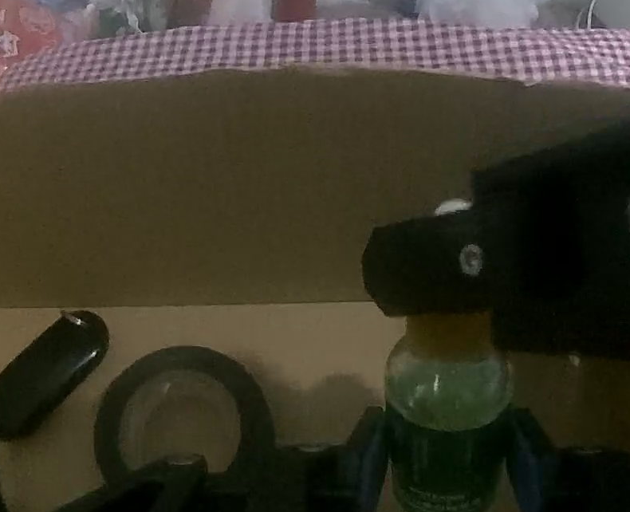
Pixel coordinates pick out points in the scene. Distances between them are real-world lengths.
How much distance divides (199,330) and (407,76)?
14.3 cm

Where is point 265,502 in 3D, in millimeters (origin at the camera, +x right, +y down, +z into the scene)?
(-9, 38, 87)

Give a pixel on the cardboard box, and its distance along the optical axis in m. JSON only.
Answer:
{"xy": [187, 209], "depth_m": 0.233}

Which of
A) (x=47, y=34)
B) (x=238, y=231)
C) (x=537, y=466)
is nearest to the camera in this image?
(x=537, y=466)

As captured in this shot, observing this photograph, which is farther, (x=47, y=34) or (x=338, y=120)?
(x=47, y=34)

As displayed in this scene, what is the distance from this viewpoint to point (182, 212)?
23.4 cm

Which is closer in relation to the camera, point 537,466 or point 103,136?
point 537,466

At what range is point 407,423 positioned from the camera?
122 mm

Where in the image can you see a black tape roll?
(179, 416)

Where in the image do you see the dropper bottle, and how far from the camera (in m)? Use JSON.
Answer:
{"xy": [447, 440], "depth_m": 0.118}

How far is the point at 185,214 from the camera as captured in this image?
23.5 centimetres

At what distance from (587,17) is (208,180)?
141.6 centimetres

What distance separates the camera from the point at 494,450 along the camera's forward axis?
12.1 cm

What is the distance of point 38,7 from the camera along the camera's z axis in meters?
0.923

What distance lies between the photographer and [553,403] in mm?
231

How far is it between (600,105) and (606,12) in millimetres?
1320

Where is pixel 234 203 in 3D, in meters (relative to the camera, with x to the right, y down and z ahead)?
(-0.032, -0.020, 0.232)

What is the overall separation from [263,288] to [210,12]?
119.0cm

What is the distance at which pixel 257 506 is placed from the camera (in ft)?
0.282

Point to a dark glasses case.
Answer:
(47, 376)

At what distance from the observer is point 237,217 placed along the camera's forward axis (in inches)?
9.31
